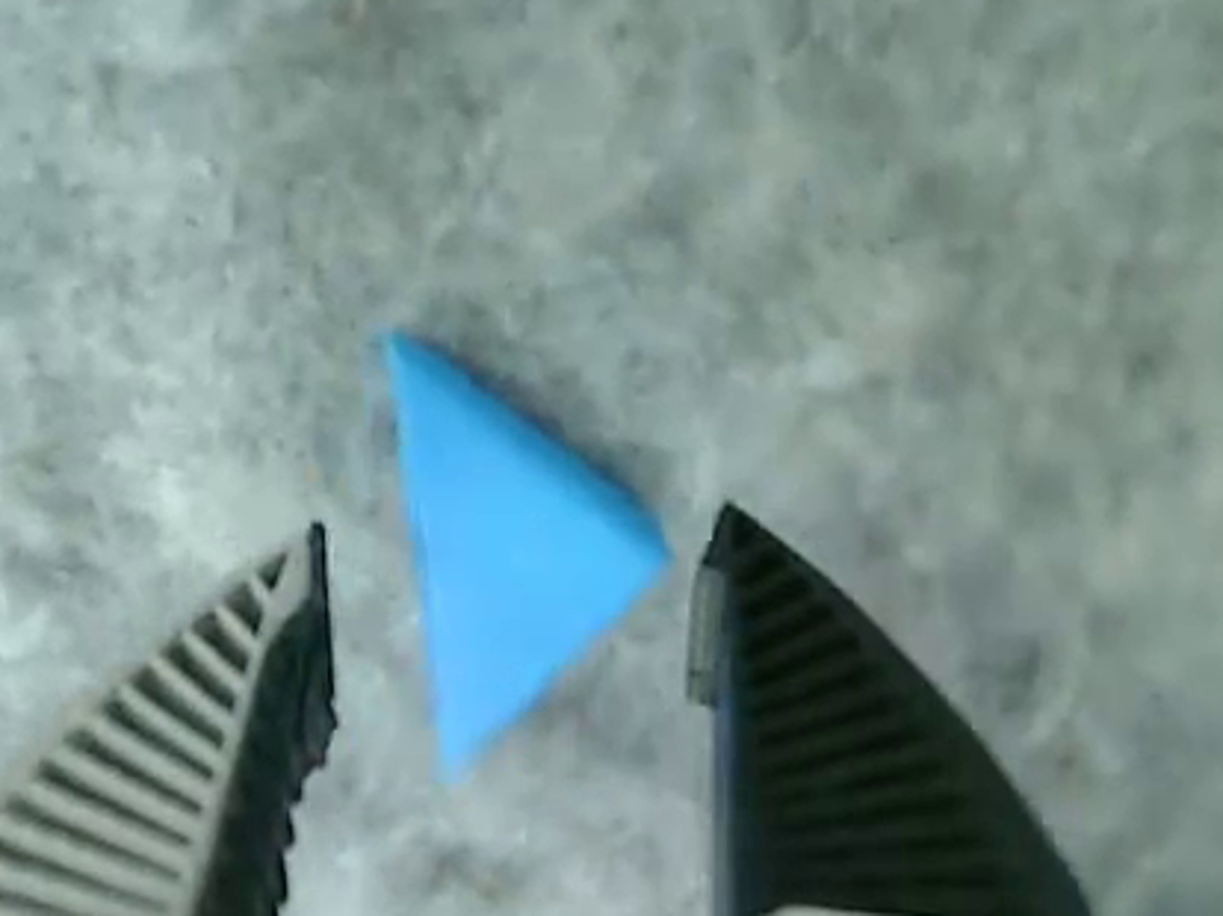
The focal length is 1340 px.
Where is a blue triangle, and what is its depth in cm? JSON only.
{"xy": [521, 533], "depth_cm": 12.1}
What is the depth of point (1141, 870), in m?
0.158
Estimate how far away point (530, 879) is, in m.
0.151
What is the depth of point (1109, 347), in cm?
12.9
